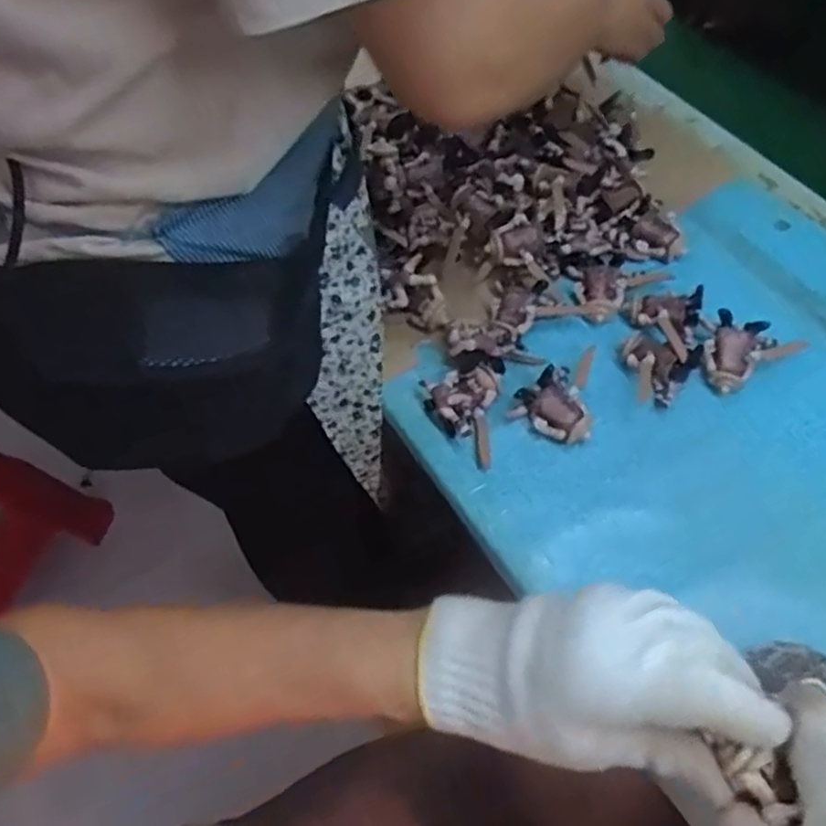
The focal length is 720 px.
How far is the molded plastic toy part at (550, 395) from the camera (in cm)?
55.5
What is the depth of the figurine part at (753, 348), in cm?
56.4
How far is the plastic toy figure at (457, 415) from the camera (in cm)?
54.9
